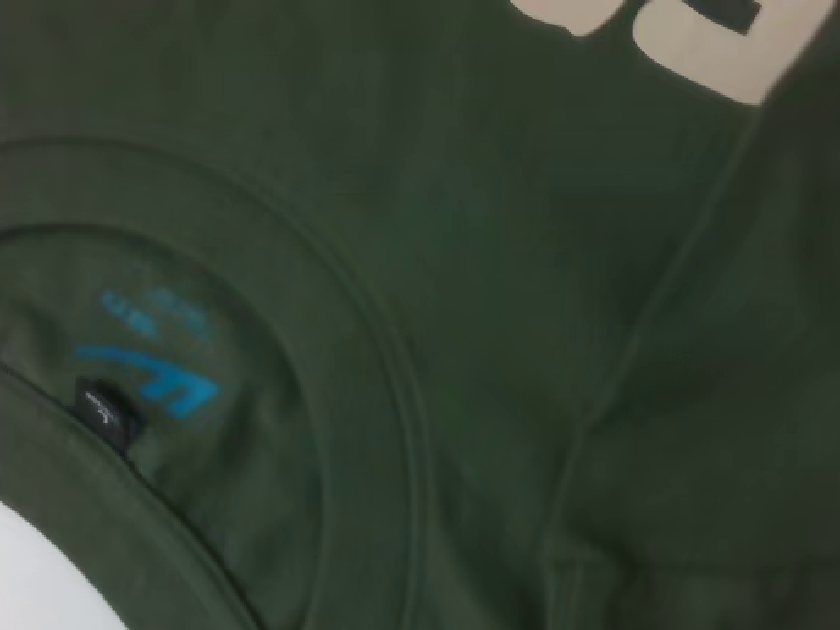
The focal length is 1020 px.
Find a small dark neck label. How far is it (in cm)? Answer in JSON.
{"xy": [109, 414], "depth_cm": 24.0}
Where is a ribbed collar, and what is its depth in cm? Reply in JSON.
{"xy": [358, 507], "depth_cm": 22.9}
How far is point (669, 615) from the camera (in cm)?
21.2
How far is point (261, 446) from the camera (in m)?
0.234
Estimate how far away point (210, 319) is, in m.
0.236
